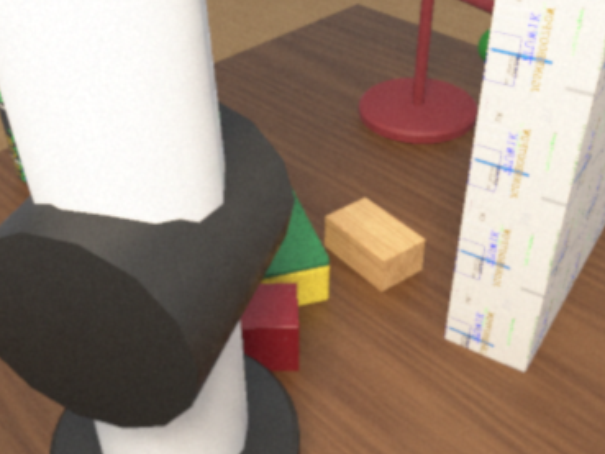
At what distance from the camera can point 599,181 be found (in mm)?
506

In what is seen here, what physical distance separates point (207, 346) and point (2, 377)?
0.879 feet

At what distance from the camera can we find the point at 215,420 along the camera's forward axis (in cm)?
37.7

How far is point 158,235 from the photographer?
11.31 inches

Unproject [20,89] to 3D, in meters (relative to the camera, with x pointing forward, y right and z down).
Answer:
(0.259, -0.098, -0.048)

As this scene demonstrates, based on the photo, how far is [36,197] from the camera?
0.29 metres

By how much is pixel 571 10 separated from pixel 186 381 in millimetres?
246

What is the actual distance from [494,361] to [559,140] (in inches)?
6.86

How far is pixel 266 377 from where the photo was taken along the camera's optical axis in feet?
1.50

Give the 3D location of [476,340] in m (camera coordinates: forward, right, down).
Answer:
(0.514, 0.115, 0.075)

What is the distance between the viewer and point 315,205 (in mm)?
652

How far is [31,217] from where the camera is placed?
28.5 centimetres

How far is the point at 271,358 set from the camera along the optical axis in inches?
19.61

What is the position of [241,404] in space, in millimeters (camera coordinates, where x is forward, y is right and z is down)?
(404, -32, 94)

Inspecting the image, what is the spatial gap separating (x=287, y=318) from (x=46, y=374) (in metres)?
0.19

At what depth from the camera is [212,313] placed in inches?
11.83
